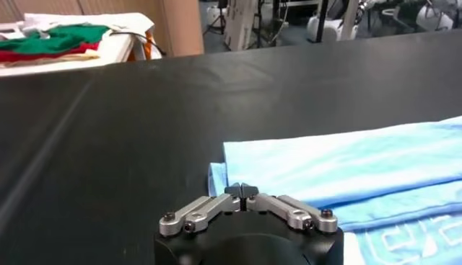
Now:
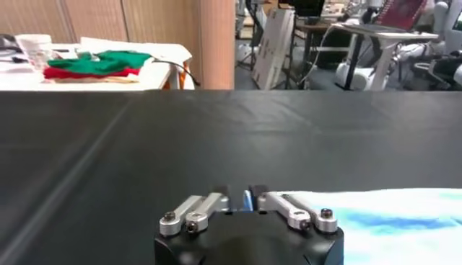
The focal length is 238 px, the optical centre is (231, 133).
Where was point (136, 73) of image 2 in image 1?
[95, 48]
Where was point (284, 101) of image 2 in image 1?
[251, 60]
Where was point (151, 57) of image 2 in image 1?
[109, 29]
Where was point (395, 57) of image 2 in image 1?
[362, 6]
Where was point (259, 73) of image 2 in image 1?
[230, 35]
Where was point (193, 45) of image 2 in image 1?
[156, 12]
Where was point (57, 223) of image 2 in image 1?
[34, 203]
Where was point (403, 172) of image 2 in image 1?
[359, 113]
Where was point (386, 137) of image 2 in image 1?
[346, 84]
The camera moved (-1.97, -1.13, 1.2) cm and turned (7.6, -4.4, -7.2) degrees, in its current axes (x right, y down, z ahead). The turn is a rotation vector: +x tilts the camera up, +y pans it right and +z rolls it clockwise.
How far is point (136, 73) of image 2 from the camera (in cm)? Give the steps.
Match in image 1: (95, 48)
Lens distortion: small
With the camera's turn undone = (95, 48) rotated by (-7.6, 4.4, 7.2) degrees = (132, 71)
Shift in x = 132 - 136 = -4 px, too small to triangulate
Depth ≈ 62.0 cm
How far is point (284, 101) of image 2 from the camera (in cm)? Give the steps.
Match in image 1: (251, 60)
Lens distortion: small
With the camera's turn undone = (251, 60) rotated by (-7.6, 4.4, 7.2) degrees = (276, 97)
Shift in x = 276 - 284 = -8 px, too small to triangulate
Depth ≈ 50.7 cm
